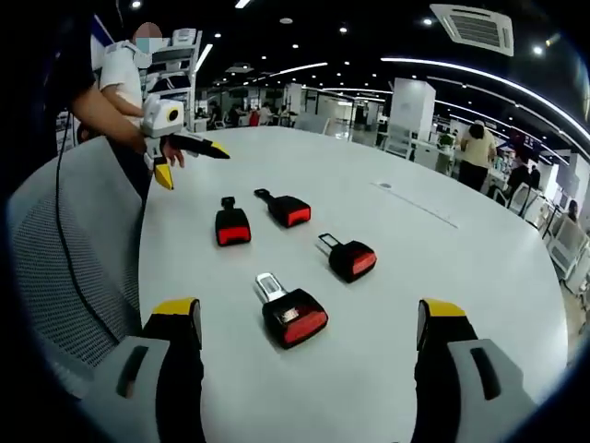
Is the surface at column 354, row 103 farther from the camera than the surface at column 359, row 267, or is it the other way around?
The surface at column 354, row 103 sits farther back.
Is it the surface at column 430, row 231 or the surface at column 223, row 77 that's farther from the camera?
The surface at column 223, row 77 is the farther one.
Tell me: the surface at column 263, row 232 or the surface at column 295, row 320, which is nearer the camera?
It's the surface at column 295, row 320.
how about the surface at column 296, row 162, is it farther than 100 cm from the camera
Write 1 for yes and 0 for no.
0
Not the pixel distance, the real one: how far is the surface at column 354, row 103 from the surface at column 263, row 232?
About 672.7 cm apart.
